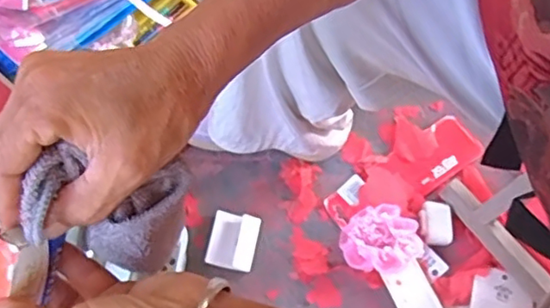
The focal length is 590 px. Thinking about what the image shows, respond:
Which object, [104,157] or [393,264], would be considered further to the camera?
[393,264]

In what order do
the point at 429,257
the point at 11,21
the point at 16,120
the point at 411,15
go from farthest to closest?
1. the point at 429,257
2. the point at 11,21
3. the point at 411,15
4. the point at 16,120

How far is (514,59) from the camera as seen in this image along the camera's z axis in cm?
29.7

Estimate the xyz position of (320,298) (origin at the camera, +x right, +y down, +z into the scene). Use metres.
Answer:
(0.057, 0.184, 0.742)

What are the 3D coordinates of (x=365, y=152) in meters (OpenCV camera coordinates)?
(0.126, -0.002, 0.813)

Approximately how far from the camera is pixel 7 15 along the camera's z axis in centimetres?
67.1

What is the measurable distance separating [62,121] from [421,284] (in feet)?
1.91

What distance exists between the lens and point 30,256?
26.9 centimetres

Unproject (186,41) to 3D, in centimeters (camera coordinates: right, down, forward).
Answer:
(-4.3, -5.4, 28.3)

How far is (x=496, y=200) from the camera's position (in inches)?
29.17

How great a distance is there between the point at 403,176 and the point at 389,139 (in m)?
0.06

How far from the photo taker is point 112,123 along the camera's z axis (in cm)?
25.4

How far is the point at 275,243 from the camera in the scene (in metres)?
0.76

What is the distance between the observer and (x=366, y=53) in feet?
1.54

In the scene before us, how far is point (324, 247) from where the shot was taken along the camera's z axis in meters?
0.76

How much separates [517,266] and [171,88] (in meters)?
0.61

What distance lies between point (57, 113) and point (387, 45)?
0.28 metres

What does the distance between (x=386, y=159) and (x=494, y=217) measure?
0.519 ft

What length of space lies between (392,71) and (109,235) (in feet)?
0.96

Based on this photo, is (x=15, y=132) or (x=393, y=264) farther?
(x=393, y=264)

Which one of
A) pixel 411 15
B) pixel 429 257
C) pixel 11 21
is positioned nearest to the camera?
pixel 411 15

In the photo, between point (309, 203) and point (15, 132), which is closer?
point (15, 132)

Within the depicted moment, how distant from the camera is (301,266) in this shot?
2.460 ft
